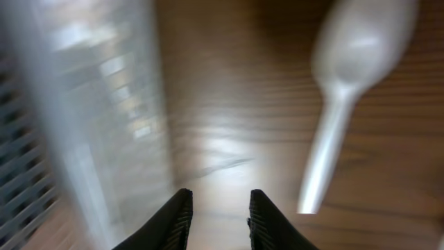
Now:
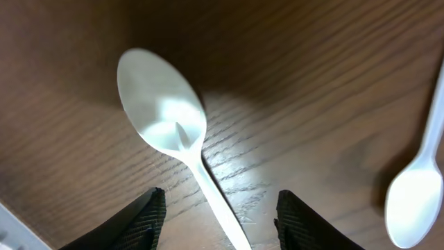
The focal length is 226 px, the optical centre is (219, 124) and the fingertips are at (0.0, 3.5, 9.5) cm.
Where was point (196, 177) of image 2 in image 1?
[327, 113]
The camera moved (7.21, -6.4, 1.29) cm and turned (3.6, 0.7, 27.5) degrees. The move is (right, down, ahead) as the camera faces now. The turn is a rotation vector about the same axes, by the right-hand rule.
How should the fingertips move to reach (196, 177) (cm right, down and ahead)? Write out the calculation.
In image 1: (327, 113)
Lens distortion: small
With the camera's turn undone = (327, 113) rotated by (-3.6, -0.7, -27.5) degrees = (309, 79)
Shift in x = 309 − 196 = 113 px
Pixels from centre = 309 − 219 = 90 px
Depth = (focal length × move right − pixels from centre × move ahead) ÷ shift = (226 × 7.21 − 90 × 1.29) ÷ 113 = (1629.46 − 116.1) ÷ 113 = 1513.36 ÷ 113 = 13.4 cm
Right of the camera = (x − centre x) × depth ÷ focal length = (196 − 219) × 13.4 ÷ 226 = -1.4 cm
Down from the camera = (y − centre y) × depth ÷ focal length = (177 − 124) × 13.4 ÷ 226 = 3.1 cm
Offset = (right, down, depth) − fingertips = (-1.4, 3.1, 13.4) − (0.0, 3.5, 9.5) = (-1.4, -0.4, 3.9) cm
Between the fingers? no
